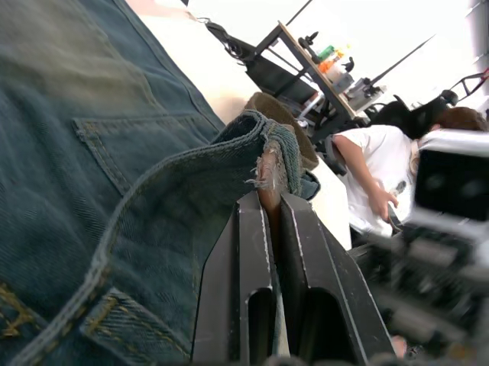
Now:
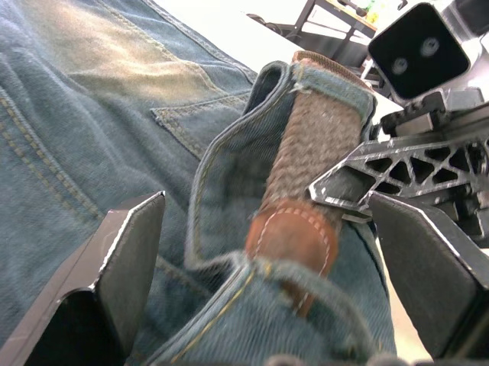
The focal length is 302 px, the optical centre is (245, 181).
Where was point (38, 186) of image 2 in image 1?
out of view
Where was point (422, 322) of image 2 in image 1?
on the gripper
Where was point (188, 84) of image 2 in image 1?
[125, 92]
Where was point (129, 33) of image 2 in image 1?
[68, 9]
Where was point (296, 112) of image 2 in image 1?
moved
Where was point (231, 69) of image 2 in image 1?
[175, 85]
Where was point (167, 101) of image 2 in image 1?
[96, 110]
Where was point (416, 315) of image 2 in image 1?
on the gripper
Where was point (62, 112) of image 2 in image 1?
out of view
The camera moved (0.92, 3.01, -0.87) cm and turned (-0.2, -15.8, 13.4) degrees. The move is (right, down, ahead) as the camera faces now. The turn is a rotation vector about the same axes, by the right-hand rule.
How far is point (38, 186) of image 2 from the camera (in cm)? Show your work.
In image 1: out of view, so can't triangulate
Depth ≈ 12.7 cm
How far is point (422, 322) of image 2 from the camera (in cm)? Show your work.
In image 1: it moves with the camera, so can't triangulate
Depth ≈ 7.6 cm
